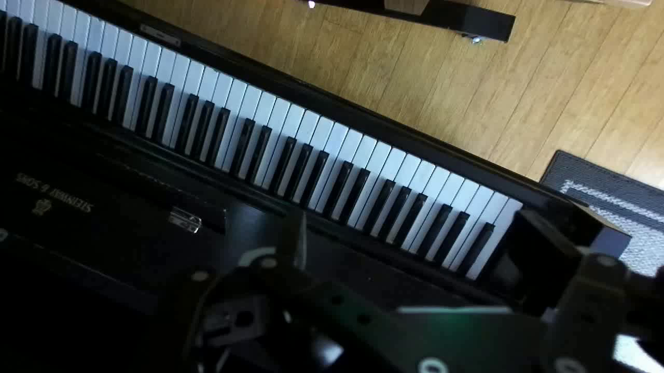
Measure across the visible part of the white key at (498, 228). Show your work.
Actual span ≈ 14.1 cm
Edges: (468, 278), (516, 200)
Span in pixels = √((516 - 468)² + (278 - 200)²) = 92 px
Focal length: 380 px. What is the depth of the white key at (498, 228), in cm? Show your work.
Distance from the camera = focal length × actual span / span in pixels = 380 × 14.1 / 92 = 58.2 cm
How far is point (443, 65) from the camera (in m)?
1.222
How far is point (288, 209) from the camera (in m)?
0.594
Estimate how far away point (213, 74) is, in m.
0.565
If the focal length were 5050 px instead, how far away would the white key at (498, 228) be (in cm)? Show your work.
Distance from the camera = focal length × actual span / span in pixels = 5050 × 14.1 / 92 = 774.0 cm
